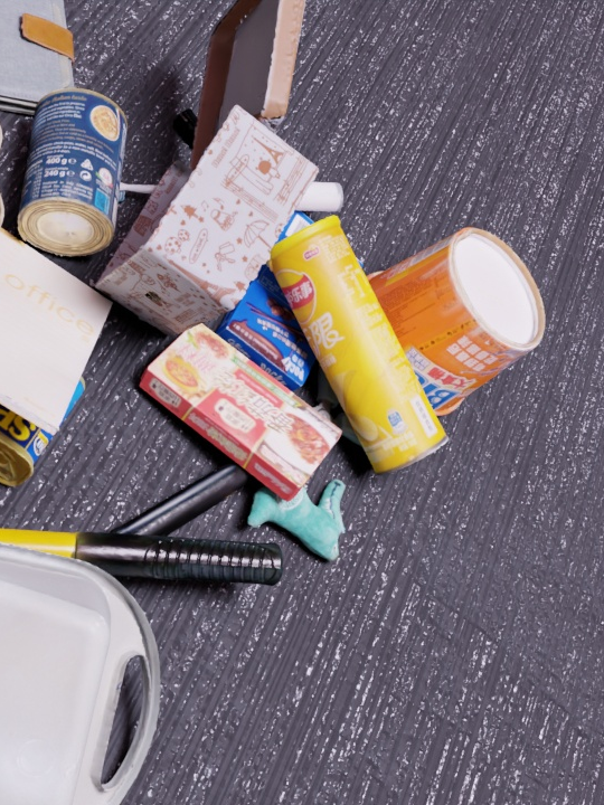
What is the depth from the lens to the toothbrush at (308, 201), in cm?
89.2
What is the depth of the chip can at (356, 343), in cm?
86.3
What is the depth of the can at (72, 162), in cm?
80.8
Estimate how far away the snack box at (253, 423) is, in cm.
81.9
